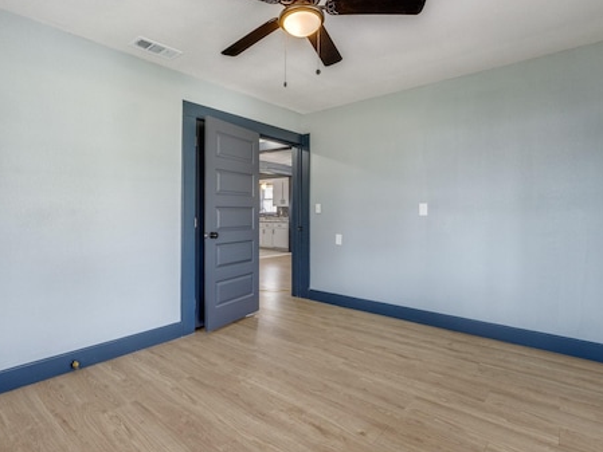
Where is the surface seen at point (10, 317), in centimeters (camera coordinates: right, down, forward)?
(-197, 61, 221)

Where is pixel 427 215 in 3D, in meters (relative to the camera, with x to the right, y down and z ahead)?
(1.36, -0.12, 3.69)

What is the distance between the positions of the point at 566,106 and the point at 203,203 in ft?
11.1

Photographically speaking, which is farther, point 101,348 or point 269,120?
point 269,120

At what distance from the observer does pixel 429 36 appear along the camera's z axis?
8.54 ft

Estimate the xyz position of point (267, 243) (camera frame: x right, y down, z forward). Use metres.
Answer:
(-1.06, 0.52, 10.36)

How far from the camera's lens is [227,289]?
3557mm

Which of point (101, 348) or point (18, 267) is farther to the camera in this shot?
point (101, 348)

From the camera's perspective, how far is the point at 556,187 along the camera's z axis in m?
2.96

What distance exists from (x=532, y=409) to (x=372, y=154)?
9.29 feet

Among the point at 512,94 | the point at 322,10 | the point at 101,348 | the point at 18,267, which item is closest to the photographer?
the point at 322,10

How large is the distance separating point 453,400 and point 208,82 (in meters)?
3.47

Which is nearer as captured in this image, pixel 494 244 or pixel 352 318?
pixel 494 244

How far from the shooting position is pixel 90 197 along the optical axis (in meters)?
2.59

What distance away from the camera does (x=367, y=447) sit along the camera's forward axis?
5.76 ft

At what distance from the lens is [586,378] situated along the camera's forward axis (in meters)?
2.54

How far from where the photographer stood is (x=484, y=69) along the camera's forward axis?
10.7 ft

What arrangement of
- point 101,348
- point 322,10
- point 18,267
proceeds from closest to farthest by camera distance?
1. point 322,10
2. point 18,267
3. point 101,348

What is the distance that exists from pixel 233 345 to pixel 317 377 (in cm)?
92

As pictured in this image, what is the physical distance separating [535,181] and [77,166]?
385 centimetres

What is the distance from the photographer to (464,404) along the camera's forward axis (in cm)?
217

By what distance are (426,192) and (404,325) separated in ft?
4.76

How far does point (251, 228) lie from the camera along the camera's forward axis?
391 centimetres
